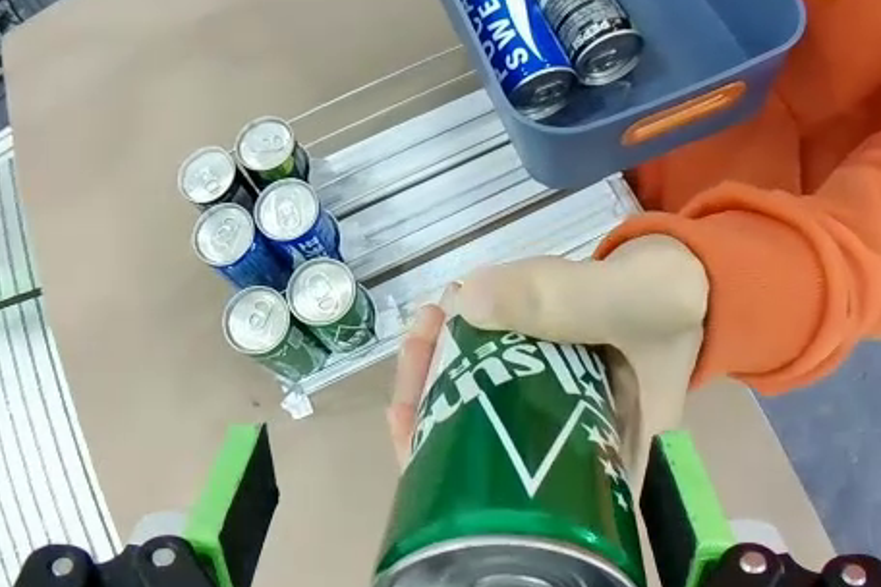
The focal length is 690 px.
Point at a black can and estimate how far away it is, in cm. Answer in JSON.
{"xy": [599, 39], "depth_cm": 41.3}
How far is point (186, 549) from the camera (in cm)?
9.6
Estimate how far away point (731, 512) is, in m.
0.56
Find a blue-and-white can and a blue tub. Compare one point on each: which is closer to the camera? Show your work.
Blue-and-white can: pixel (290, 215), depth ≈ 52.4 cm
Blue tub: pixel (715, 12), depth ≈ 44.9 cm
Comparison: 44.9 < 52.4
Closer to the camera: blue tub
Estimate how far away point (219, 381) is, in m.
0.63
